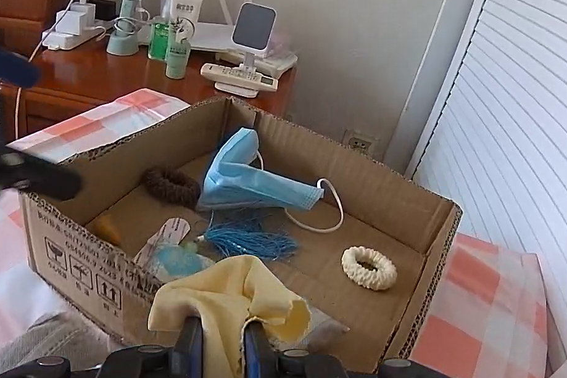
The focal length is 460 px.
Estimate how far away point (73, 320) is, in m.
0.284
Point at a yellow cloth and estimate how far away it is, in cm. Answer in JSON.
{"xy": [234, 292], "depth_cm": 15.3}
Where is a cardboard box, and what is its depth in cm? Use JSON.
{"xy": [392, 214], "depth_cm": 40.9}
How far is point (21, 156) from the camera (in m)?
0.187
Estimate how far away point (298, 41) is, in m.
0.959
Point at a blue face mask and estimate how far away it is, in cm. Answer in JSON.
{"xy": [234, 184], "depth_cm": 35.9}
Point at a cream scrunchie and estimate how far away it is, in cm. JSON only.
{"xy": [378, 279], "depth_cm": 34.6}
